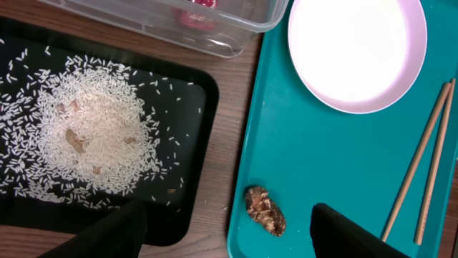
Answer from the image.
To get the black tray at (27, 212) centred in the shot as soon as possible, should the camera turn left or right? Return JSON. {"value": "left"}
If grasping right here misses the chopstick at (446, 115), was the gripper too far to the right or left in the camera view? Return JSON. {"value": "left"}
